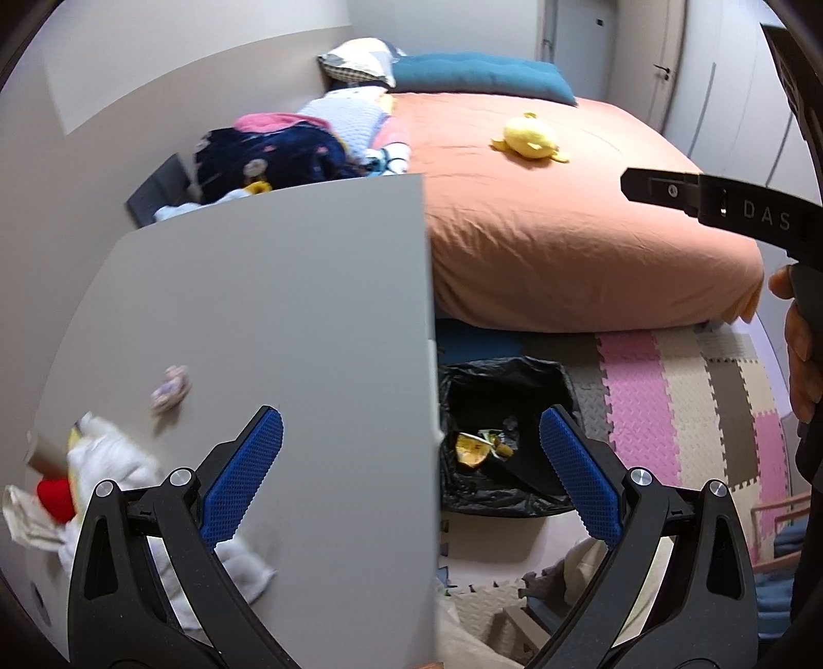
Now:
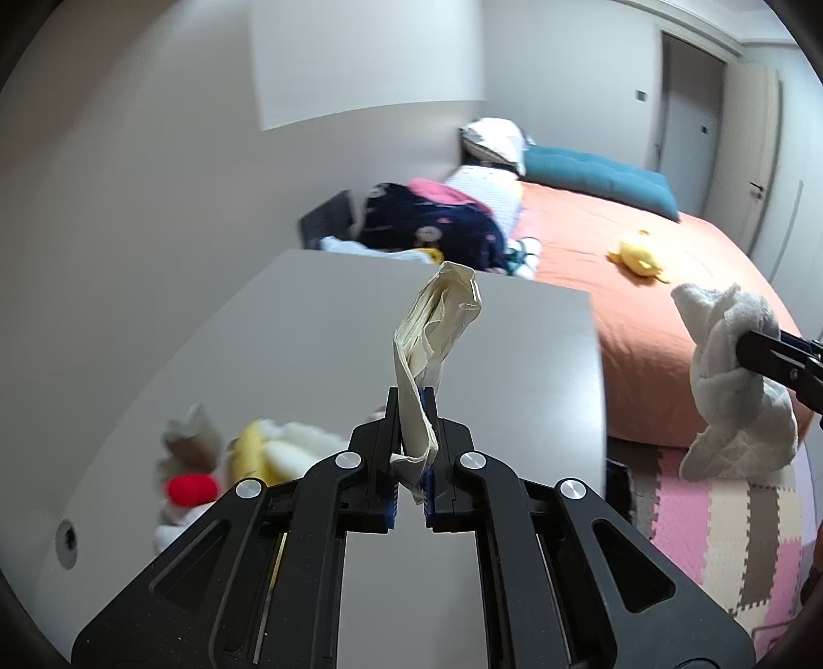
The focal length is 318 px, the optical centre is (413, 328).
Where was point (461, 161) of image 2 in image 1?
[325, 88]
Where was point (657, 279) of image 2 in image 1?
[553, 160]
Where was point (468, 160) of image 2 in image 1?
[334, 86]
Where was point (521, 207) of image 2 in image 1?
[386, 116]
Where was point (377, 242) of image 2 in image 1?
[211, 195]
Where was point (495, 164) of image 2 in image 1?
[362, 83]
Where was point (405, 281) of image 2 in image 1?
[207, 227]
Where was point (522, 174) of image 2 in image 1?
[393, 85]
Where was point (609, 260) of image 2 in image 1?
[494, 148]
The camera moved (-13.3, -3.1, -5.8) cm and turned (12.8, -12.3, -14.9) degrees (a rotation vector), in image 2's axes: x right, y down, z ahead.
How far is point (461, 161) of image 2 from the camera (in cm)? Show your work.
Match in image 1: (325, 88)
Lens distortion: too large to triangulate
Depth ~ 165.7 cm
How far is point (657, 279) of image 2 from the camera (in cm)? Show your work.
Match in image 1: (553, 160)
Lens distortion: too large to triangulate
Depth ~ 91.9 cm
